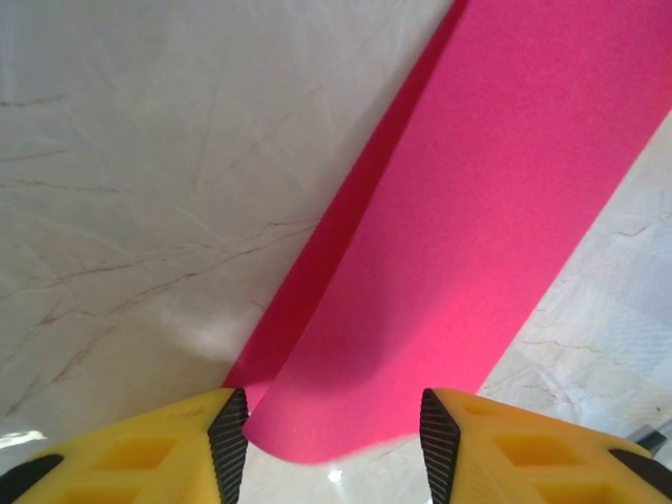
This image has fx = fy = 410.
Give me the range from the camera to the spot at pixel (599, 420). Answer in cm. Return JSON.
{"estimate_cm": 28.0}

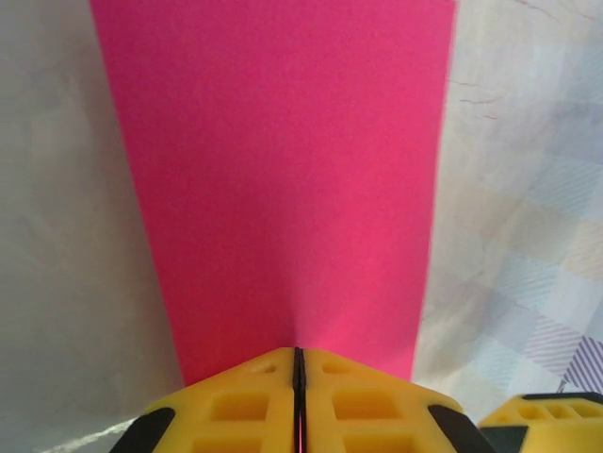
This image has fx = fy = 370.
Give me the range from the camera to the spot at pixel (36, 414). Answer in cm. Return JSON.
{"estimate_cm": 6.6}

